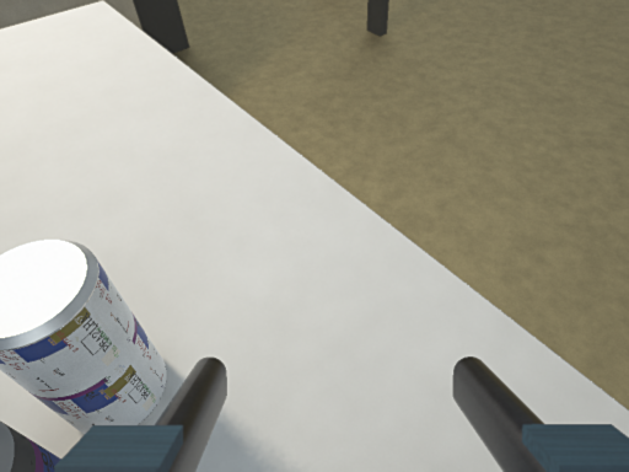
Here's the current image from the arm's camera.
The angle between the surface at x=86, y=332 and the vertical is 0°.
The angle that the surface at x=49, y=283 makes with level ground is 0°.
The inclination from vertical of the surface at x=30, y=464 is 0°.
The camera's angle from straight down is 43°.
